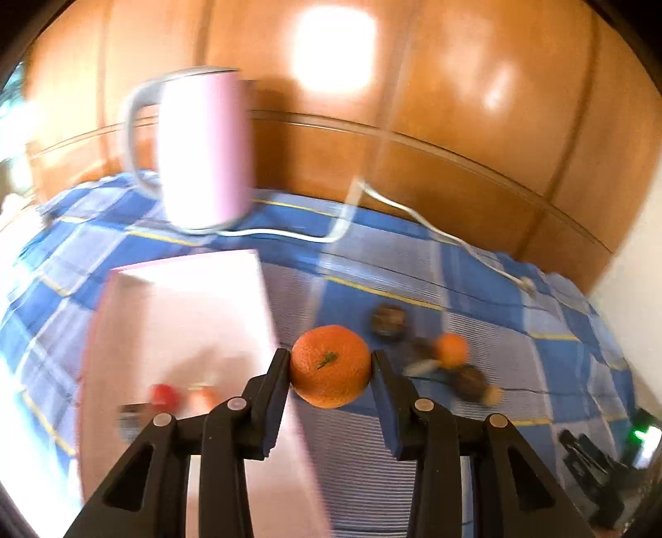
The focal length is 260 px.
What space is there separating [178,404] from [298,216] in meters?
0.33

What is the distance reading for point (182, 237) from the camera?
0.33m

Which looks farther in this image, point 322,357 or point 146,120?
point 146,120

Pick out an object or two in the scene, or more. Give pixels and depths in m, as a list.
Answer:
- bed (517, 314): 0.332 m

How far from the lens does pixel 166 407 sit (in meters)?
0.16

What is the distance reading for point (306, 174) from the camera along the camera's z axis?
459 millimetres

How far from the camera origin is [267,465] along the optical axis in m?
0.15

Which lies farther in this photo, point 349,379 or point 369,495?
point 369,495

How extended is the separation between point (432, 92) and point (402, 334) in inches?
15.71

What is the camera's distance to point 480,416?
21.3 centimetres

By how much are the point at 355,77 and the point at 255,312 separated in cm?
40.7

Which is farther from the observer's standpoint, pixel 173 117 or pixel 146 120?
pixel 146 120

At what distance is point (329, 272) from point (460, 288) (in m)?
0.20

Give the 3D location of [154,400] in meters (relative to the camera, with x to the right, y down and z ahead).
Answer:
(-0.138, 0.089, 0.152)

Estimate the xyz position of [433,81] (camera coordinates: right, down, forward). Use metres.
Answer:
(0.177, -0.350, 0.296)

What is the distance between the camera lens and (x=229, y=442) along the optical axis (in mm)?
55

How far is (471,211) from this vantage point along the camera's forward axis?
44.2 cm

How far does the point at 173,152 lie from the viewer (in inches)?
9.94
